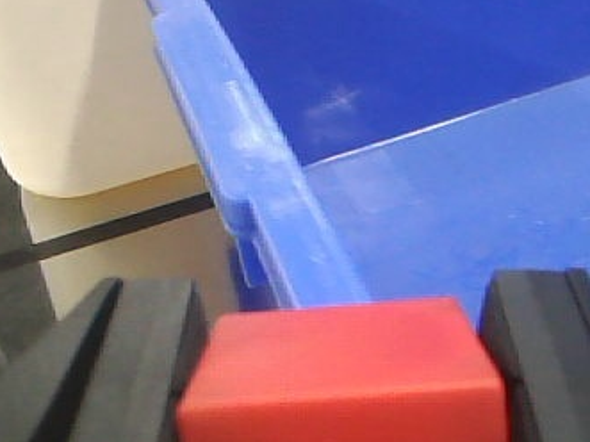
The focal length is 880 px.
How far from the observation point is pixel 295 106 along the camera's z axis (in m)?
0.486

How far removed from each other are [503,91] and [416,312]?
44.1 centimetres

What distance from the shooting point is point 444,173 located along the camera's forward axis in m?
0.490

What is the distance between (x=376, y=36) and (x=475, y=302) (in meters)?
0.157

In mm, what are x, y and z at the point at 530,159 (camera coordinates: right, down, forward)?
(133, -34, 488)

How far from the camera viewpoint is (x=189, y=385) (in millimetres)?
96

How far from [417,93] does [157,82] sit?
0.492 ft

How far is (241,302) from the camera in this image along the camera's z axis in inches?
17.01

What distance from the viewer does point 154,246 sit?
488 millimetres

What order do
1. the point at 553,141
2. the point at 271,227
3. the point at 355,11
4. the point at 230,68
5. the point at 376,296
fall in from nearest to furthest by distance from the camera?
the point at 271,227, the point at 230,68, the point at 376,296, the point at 355,11, the point at 553,141

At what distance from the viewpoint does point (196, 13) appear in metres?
0.322

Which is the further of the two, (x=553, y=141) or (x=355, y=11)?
(x=553, y=141)

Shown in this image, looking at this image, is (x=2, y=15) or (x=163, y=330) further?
(x=2, y=15)

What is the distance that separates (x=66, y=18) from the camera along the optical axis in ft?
1.459

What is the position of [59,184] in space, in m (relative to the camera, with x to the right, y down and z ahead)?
(-0.137, -0.022, 0.523)

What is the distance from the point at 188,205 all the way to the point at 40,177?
0.294 ft

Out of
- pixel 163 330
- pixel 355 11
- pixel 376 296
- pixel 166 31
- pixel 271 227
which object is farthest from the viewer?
pixel 355 11

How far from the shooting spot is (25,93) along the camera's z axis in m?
0.474

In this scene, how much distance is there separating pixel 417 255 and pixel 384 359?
1.166 feet

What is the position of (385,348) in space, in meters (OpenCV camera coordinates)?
(0.010, 0.014, 0.100)

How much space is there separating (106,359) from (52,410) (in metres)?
0.015

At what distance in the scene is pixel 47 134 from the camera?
496 millimetres

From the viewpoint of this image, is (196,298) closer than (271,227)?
Yes
